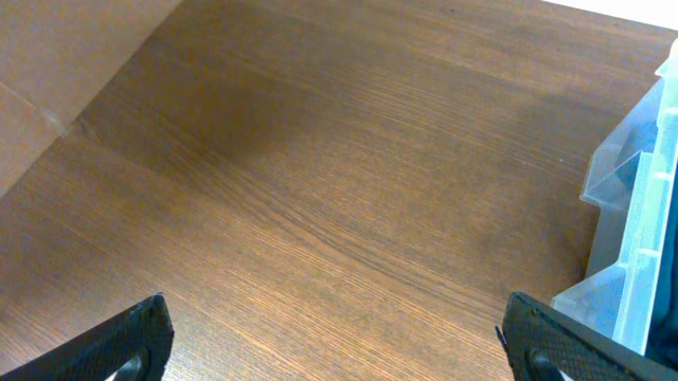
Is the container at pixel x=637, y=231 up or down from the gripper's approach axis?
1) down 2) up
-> 1) down
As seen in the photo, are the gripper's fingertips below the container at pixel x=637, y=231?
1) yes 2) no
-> 1) yes
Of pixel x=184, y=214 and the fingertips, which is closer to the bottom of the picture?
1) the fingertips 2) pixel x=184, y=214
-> 1) the fingertips
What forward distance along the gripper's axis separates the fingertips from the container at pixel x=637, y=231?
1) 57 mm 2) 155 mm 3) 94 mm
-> 3) 94 mm
